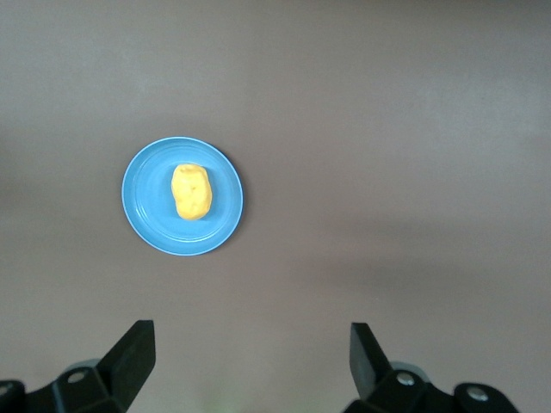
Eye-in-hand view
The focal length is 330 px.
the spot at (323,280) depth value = 601 mm
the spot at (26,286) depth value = 599 mm
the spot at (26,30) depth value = 511 mm
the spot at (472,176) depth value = 562 mm
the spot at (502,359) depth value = 631 mm
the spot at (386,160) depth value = 557 mm
